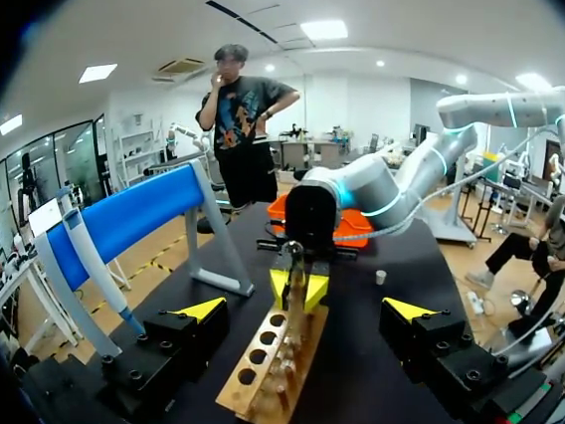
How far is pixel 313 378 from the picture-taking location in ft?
0.762

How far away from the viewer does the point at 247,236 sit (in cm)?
63.6

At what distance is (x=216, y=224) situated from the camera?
0.361m

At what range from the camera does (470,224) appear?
2059 mm

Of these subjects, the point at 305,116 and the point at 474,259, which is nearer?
the point at 474,259

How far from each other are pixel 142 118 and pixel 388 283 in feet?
16.893

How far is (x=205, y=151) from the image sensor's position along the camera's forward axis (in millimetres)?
2721

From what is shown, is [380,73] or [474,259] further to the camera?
[380,73]

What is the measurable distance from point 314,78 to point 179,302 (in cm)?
549.6

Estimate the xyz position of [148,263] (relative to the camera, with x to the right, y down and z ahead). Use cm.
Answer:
(-137.8, 49.2, 180.0)

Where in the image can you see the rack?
(272, 363)

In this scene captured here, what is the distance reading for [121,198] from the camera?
21.4 cm

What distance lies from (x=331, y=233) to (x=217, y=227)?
0.659 feet

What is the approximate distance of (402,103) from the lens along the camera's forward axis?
159.48 inches

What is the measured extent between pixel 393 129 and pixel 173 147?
15.492 ft

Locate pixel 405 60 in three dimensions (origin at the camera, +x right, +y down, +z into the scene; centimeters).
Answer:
(219.6, -294.1, 271.0)

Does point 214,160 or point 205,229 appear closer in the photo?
point 205,229

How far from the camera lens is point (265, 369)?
183 mm
